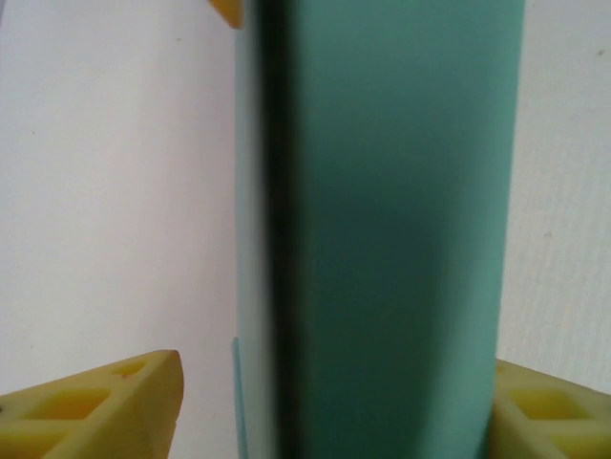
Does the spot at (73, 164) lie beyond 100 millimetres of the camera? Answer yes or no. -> Yes.
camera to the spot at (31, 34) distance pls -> Around 37.2 centimetres.
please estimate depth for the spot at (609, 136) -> It's about 15.2 centimetres away.
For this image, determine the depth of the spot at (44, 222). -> The depth is 33.5 centimetres.
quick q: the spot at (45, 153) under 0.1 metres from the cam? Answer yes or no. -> No.
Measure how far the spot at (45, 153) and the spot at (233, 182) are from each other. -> I'd say 22.3 centimetres.
